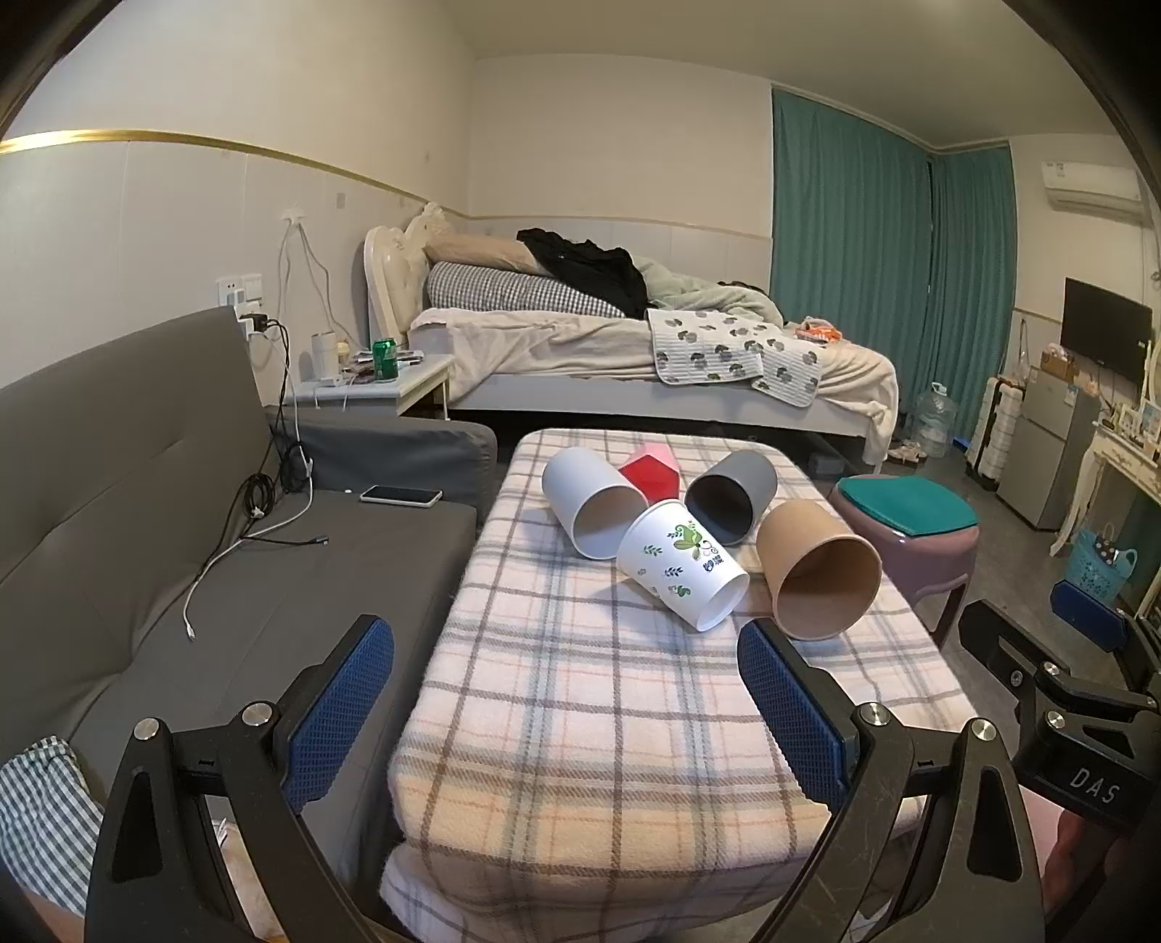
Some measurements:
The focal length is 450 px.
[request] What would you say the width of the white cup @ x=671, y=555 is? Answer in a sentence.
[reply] The white cup @ x=671, y=555 is roughly 0.057 m across.
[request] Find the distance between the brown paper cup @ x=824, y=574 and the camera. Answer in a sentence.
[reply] Relative to the camera, the brown paper cup @ x=824, y=574 sits at a depth of 0.335 m.
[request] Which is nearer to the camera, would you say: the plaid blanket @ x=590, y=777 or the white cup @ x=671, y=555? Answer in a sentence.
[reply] Between the plaid blanket @ x=590, y=777 and the white cup @ x=671, y=555, the one that comes first in depth is the plaid blanket.
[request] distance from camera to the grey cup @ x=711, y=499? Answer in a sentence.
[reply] The range from the camera to the grey cup @ x=711, y=499 is 0.428 m.
